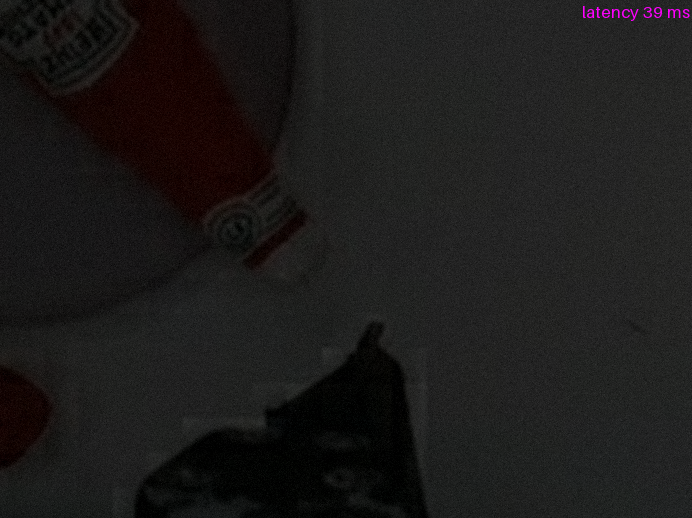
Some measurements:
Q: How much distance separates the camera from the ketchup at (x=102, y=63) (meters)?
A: 0.523 metres.
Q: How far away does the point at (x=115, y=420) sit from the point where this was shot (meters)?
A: 0.578 metres.
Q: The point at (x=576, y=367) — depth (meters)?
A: 0.583 metres.
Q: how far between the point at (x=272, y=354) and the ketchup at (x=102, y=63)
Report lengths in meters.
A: 0.144 metres.
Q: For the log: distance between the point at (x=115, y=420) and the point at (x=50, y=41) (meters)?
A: 0.165 metres.
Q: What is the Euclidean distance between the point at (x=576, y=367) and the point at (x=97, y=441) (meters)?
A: 0.207 metres.
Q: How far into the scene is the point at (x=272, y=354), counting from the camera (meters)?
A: 0.577 metres.
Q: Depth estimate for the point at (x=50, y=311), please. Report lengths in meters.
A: 0.572 metres.
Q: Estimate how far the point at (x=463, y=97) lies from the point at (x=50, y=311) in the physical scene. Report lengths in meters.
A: 0.198 metres.
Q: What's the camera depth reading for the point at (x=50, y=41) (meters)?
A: 0.522 metres.
